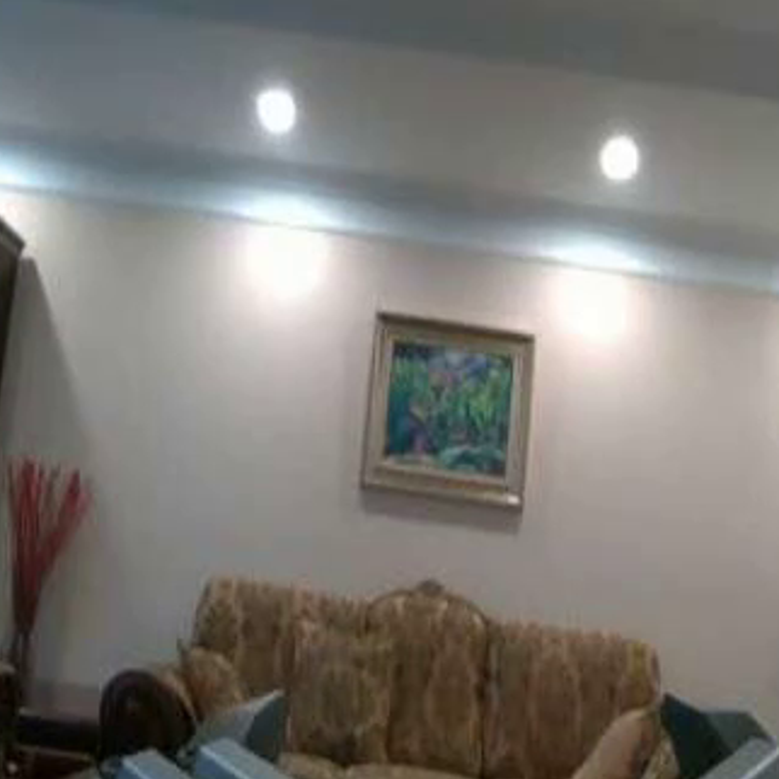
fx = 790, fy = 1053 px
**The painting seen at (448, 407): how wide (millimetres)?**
773

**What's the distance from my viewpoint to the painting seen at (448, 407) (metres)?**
3.826

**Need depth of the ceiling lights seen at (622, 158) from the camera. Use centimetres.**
349.9

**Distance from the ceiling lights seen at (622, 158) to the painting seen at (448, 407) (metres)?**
1.170

